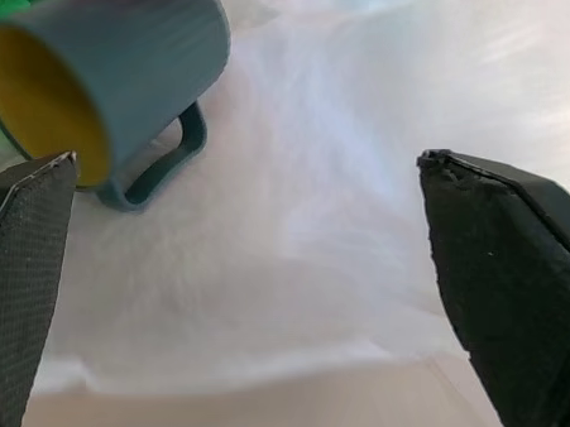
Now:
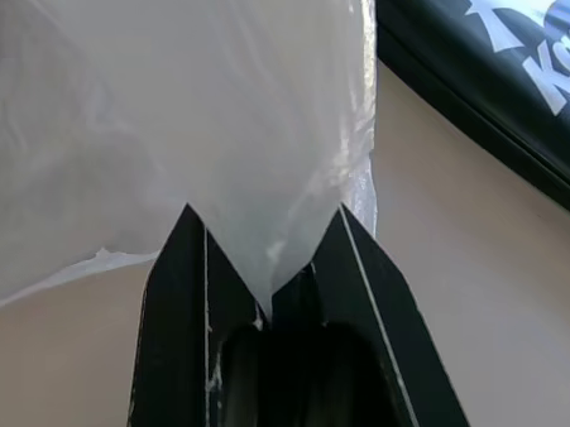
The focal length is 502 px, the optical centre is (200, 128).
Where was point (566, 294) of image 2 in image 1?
out of view
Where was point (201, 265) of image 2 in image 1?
on the gripper
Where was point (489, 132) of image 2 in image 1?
out of view
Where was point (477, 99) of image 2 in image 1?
out of view
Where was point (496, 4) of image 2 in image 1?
out of view
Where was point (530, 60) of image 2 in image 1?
out of view
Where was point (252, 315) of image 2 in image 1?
on the gripper
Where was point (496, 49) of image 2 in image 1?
out of view
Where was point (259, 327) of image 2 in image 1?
on the gripper
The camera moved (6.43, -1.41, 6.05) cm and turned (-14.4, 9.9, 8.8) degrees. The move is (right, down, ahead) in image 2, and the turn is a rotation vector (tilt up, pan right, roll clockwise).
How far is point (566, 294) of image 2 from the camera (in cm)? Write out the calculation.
Same point in image 1: out of view, so can't triangulate
Depth by eye ≈ 22.8 cm
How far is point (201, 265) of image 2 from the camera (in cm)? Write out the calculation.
Same point in image 1: it moves with the camera, so can't triangulate
Depth by eye ≈ 6.5 cm
